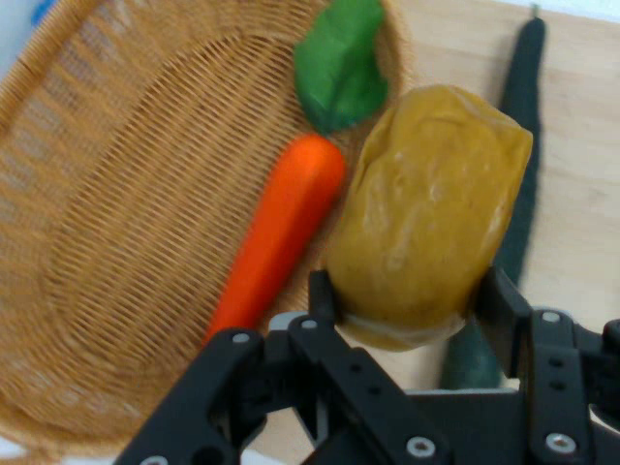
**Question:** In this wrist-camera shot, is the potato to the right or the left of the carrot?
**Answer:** Right.

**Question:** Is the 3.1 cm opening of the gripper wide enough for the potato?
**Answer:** No.

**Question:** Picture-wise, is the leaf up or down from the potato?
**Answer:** Up.

